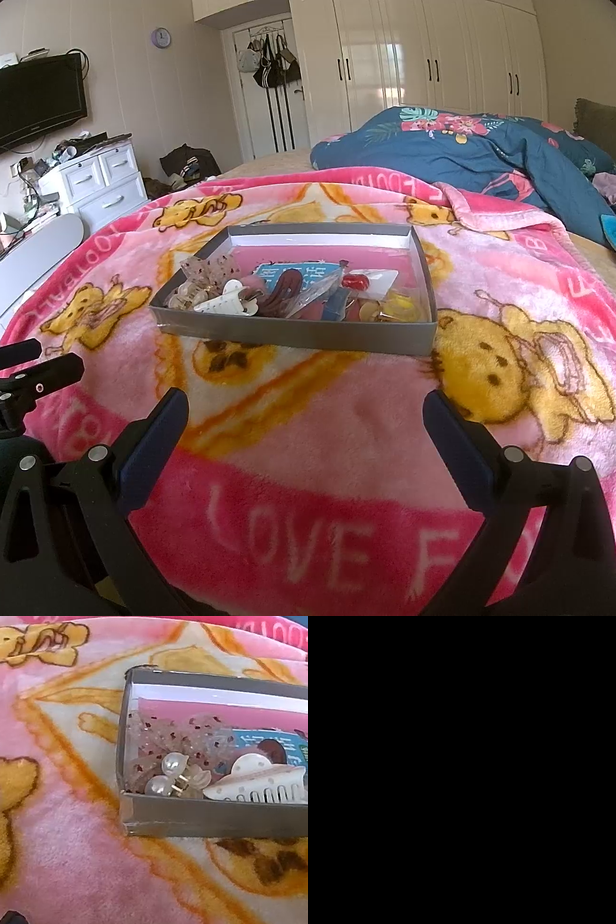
camera distance: pixel (x=286, y=790) less than pixel (x=124, y=663)? -> yes
camera distance: pixel (x=213, y=684) less than the shallow grey tray located at (x=271, y=827)? -> no
camera distance: the pink bear-print blanket located at (x=57, y=866) less than pixel (x=44, y=910)? -> no
camera distance: pixel (x=50, y=909) less than pixel (x=124, y=677)? -> yes
I'm wondering how far the shallow grey tray located at (x=271, y=827) is from the pink bear-print blanket located at (x=57, y=866). -> 6.1 inches
How far apart are pixel (x=44, y=910) and pixel (x=124, y=677) in real space, point to point? -> 14.1 inches
Pixel (x=182, y=766) — depth? -> 10.5 inches
Distance between pixel (x=286, y=790) and pixel (x=50, y=909) please -> 6.9 inches
